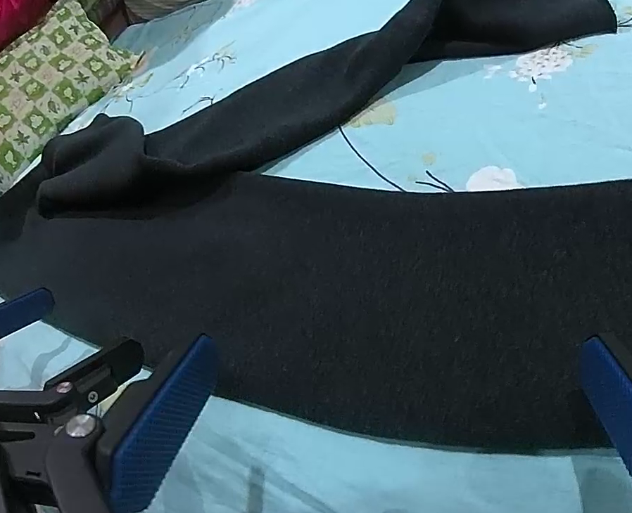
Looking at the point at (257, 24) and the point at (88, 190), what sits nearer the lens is the point at (88, 190).
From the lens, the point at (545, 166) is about 7.4 in away.
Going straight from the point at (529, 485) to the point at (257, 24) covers 21.6 in.
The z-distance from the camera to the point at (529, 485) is 4.2 in.
